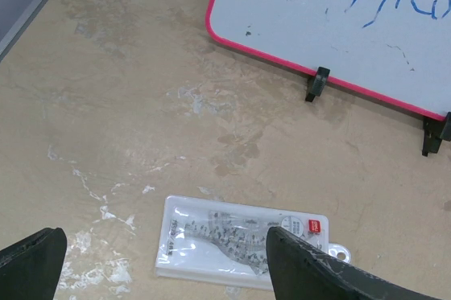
Taken left-right from the claw, the small red label at (316, 228) is located fifteen centimetres to the right.
Only counting the approach direction, the small red label at (316, 228) is forward of the fingertip plane by twelve centimetres.
